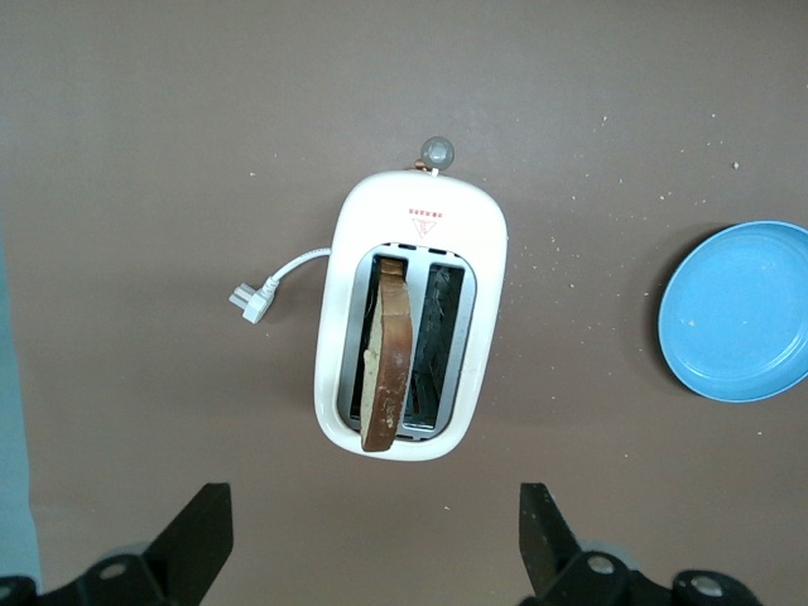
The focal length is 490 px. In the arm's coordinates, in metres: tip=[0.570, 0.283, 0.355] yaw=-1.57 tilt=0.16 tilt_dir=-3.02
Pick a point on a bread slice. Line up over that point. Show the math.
Bread slice: at (388, 354)
Spot straight below the gripper: (386, 362)
Error right in the picture ≈ 0.001 m
Error up in the picture ≈ 0.005 m
Picture right, in the arm's axes = (cos(yaw), sin(yaw)) = (cos(-1.57), sin(-1.57)) = (0.001, -1.000)
Picture up, in the arm's axes = (-sin(yaw), cos(yaw)) = (1.000, 0.001)
Move = error right × picture right + error up × picture up = 0.001 × (0.001, -1.000) + 0.005 × (1.000, 0.001) = (0.005, -0.001) m
Target = tip + move = (0.570, 0.283) + (0.005, -0.001) = (0.575, 0.282) m
Length of the move = √(0.005² + (-0.001)²) = 0.005 m
Lined up before the move (within 0.02 m)? 0.005 < 0.02, so yes
